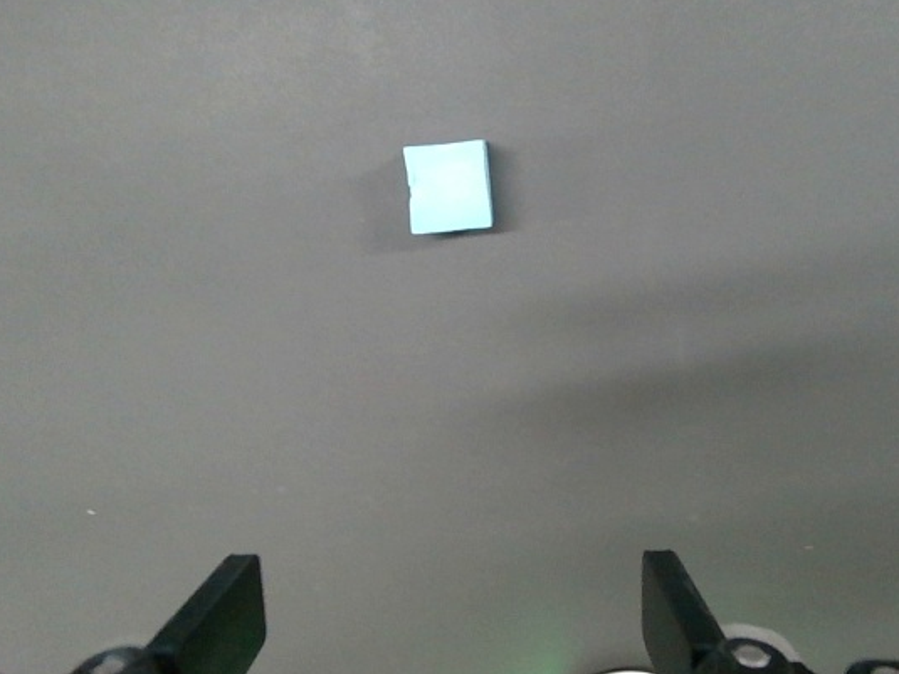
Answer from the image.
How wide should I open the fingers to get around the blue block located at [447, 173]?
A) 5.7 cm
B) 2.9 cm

A

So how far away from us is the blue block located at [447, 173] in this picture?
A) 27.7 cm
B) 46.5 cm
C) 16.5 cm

B

